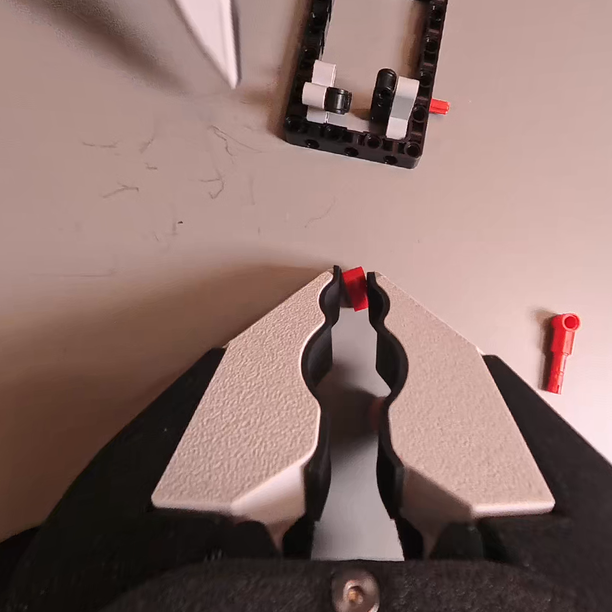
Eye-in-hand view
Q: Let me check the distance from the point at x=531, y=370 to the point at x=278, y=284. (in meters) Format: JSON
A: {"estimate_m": 0.105}
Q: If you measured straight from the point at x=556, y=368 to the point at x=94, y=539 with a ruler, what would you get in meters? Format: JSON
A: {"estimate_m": 0.150}
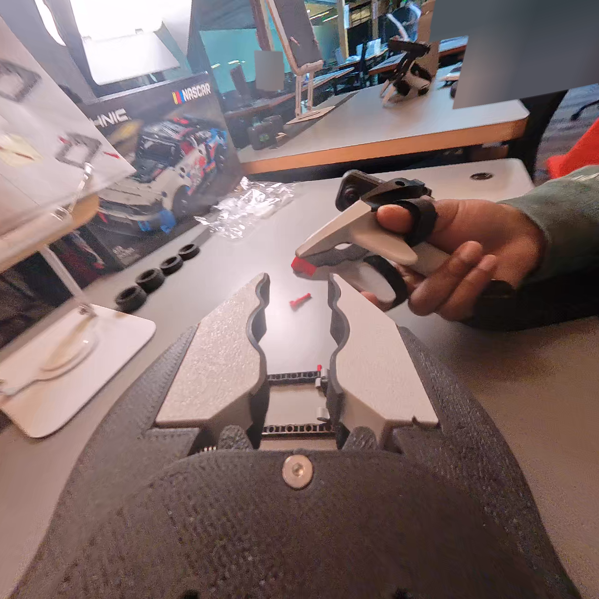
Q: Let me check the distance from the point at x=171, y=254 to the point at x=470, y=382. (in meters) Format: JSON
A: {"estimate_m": 0.551}
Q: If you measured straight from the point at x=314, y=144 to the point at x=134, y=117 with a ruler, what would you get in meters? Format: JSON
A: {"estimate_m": 0.415}
